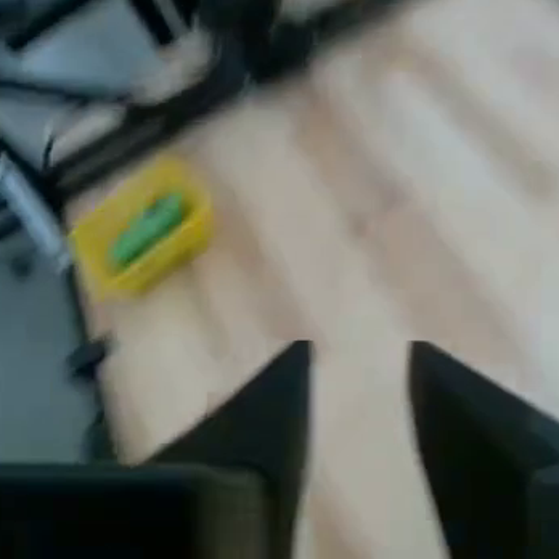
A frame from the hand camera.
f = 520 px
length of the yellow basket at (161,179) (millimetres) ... 173
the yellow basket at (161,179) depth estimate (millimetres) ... 619
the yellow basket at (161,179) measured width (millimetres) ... 114
